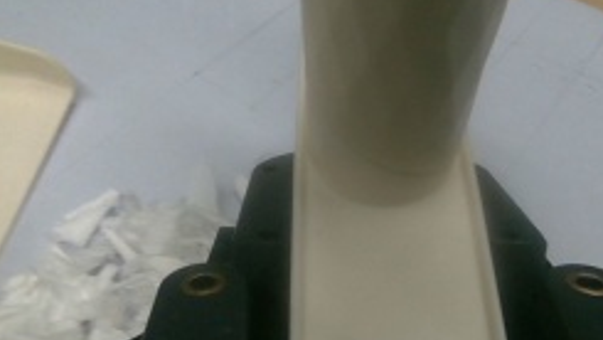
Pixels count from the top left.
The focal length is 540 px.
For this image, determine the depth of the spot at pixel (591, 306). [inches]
That's 2.6 inches.
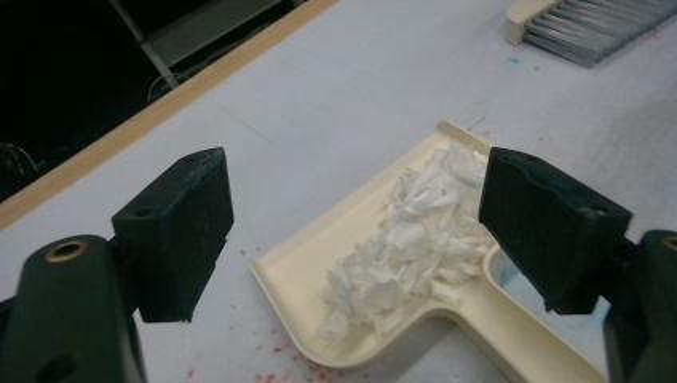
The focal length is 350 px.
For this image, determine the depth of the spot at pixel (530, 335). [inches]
That's 6.8 inches.
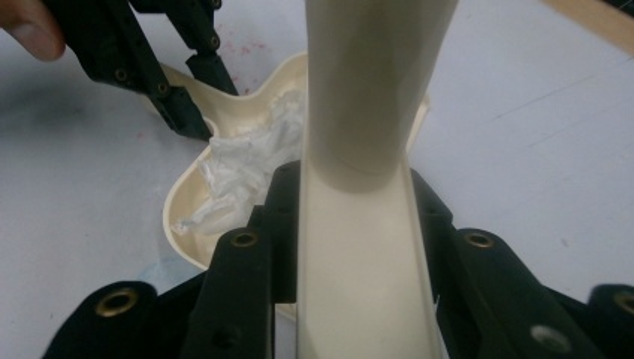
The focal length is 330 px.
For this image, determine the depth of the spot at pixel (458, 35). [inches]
That's 11.2 inches.
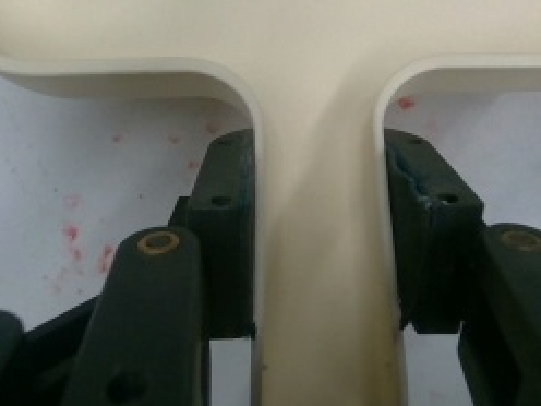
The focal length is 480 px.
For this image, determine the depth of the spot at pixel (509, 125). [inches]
That's 5.5 inches.
